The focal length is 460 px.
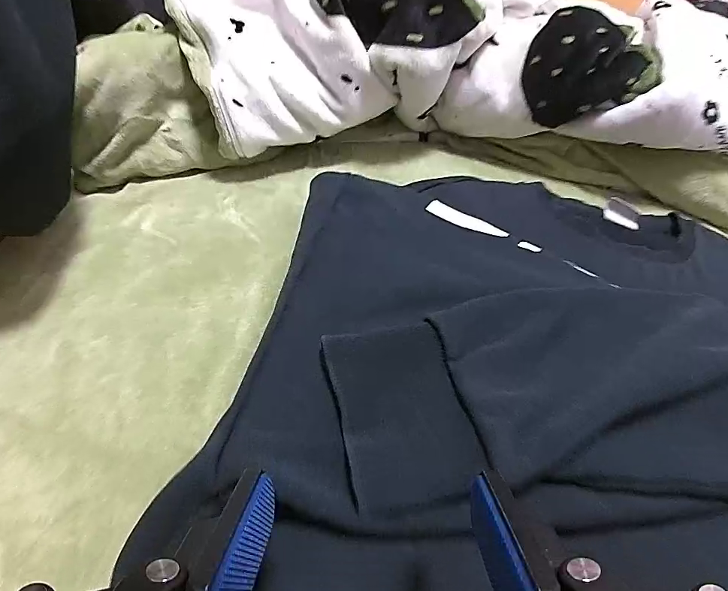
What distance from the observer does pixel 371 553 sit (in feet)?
0.52

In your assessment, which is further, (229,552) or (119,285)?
(119,285)

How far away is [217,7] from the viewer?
375 mm

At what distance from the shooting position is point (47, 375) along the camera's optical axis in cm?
23.2

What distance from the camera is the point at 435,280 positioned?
263mm

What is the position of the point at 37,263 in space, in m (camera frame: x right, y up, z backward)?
(-0.276, 0.038, -0.322)

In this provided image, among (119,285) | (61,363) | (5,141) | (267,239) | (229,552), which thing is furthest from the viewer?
(267,239)

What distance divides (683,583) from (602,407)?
0.09 m

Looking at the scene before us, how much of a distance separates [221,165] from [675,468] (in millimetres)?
447

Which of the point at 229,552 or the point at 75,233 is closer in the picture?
the point at 229,552

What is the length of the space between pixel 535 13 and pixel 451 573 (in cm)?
51.3

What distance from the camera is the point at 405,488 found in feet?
0.55

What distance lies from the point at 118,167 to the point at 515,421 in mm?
438

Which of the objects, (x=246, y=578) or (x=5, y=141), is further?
(x=5, y=141)

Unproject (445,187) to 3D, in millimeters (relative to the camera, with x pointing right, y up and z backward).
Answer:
(69, 94, -385)

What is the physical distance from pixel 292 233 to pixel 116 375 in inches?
6.71

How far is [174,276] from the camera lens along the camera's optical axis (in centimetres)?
30.6

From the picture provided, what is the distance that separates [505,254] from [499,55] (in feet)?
0.84

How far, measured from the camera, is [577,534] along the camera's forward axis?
16.4cm

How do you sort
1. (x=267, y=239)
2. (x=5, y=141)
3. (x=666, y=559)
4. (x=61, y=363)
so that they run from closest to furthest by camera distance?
(x=666, y=559) < (x=5, y=141) < (x=61, y=363) < (x=267, y=239)

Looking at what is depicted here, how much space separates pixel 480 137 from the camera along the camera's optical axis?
0.48 metres

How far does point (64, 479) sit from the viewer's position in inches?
7.09

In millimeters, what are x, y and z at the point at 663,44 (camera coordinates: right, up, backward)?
(293, 267, -342)
